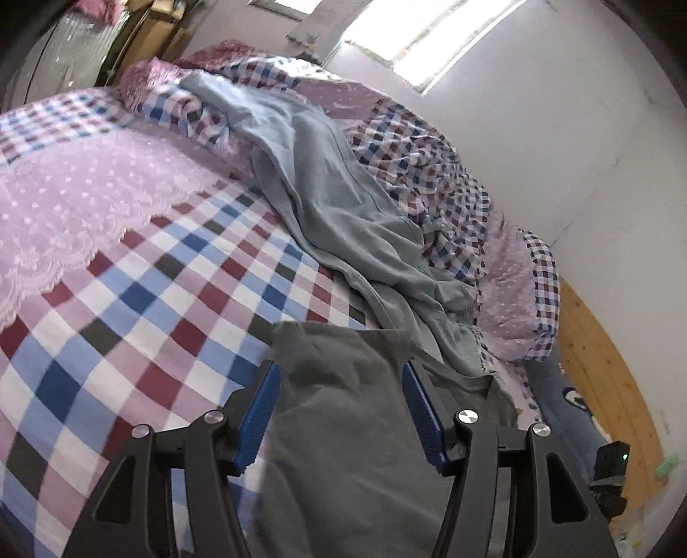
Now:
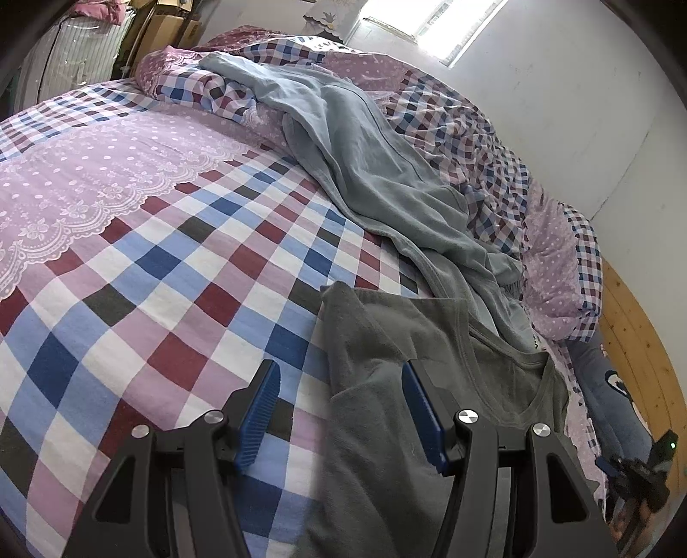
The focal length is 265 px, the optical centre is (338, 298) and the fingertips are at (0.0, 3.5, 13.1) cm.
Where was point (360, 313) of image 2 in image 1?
[304, 347]
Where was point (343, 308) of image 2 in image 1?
[291, 345]
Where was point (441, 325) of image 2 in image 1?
[384, 353]
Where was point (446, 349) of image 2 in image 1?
[388, 375]
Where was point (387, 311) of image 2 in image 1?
[332, 343]
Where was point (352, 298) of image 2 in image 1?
[299, 336]
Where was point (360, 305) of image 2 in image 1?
[305, 342]
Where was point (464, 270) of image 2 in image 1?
[412, 301]
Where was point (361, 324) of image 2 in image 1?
[305, 356]
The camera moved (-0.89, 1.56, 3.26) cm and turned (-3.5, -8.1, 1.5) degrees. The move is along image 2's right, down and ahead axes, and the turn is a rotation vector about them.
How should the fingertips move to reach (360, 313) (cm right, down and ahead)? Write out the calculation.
In image 1: (304, 347)
Lens distortion: small
With the camera's turn undone = (304, 347) rotated by (3.5, 8.1, -1.5) degrees = (343, 330)
Shift in x = 343 − 360 = -17 px
Pixels from centre = 343 − 338 = 5 px
Depth = (focal length × move right − pixels from centre × move ahead) / shift = (265 × (-0.89) − 5 × 3.26) / (-17) = (-235.85 − 16.3) / (-17) = -252.15 / (-17) = 14.8 cm
Right of the camera = (x − centre x) × depth / focal length = (360 − 338) × 14.8 / 265 = 1.2 cm
Down from the camera = (y − centre y) × depth / focal length = (313 − 298) × 14.8 / 265 = 0.8 cm
From the fingertips = (right, down, depth) − fingertips = (1.2, 0.8, 14.8) − (0.0, 3.5, 13.1) = (1.2, -2.7, 1.7) cm
Between the fingers? no
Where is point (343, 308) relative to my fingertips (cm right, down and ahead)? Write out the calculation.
In image 1: (291, 345)
Lens distortion: small
With the camera's turn undone = (291, 345) rotated by (3.5, 8.1, -1.5) degrees = (330, 329)
Shift in y = 329 − 308 = 21 px
Pixels from centre = 329 − 298 = 31 px
Depth = (focal length × move down − pixels from centre × move ahead) / shift = (265 × 1.56 − 31 × 3.26) / 21 = (413.4 − 101.06) / 21 = 312.34 / 21 = 14.9 cm
Right of the camera = (x − centre x) × depth / focal length = (343 − 338) × 14.9 / 265 = 0.3 cm
Down from the camera = (y − centre y) × depth / focal length = (308 − 298) × 14.9 / 265 = 0.6 cm
From the fingertips = (right, down, depth) − fingertips = (0.3, 0.6, 14.9) − (0.0, 3.5, 13.1) = (0.3, -2.9, 1.8) cm
Between the fingers? no
